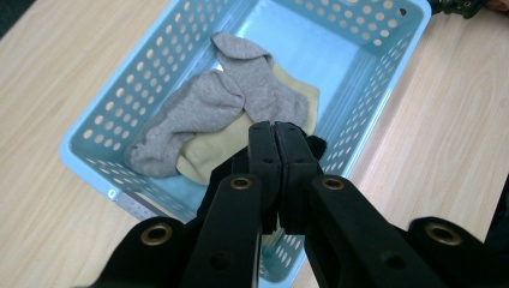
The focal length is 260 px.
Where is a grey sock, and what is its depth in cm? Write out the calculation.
Position in the image: (202, 107)
Edge pixels: (135, 171), (232, 80)
Size in the image = sqrt((232 - 135)^2 + (171 - 80)^2) = 133 px
True size: about 14.4 cm
Depth = focal length * true size / size in the image = 260 * 14.4 / 133 = 28.2 cm
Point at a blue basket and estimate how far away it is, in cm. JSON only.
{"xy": [340, 42], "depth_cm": 32.3}
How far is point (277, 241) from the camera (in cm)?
26.6
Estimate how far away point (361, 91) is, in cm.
30.1
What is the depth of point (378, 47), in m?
0.306
